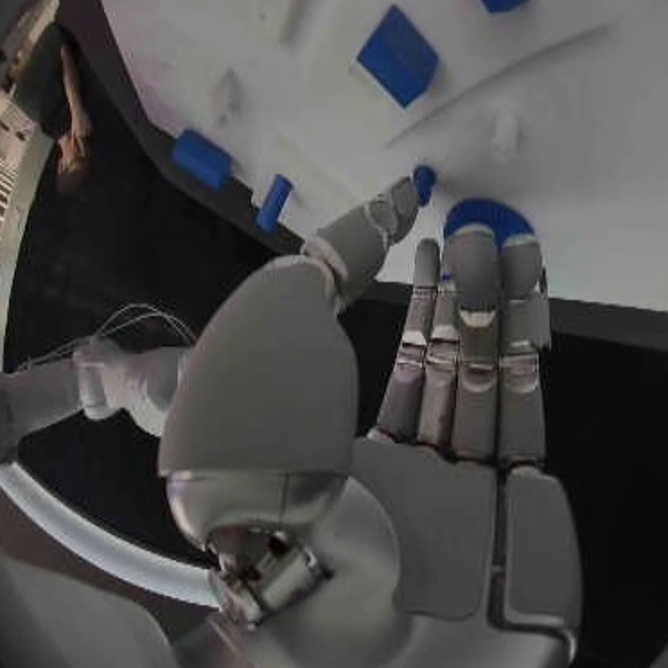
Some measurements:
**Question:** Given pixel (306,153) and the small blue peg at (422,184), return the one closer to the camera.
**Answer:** The small blue peg at (422,184).

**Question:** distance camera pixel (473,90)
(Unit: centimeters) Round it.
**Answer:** 6 cm.

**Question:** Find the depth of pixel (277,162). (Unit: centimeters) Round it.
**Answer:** 17 cm.

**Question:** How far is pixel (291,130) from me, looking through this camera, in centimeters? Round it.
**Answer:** 14 cm.

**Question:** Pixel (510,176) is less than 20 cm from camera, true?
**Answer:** Yes.

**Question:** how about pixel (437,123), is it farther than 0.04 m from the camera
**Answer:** Yes.

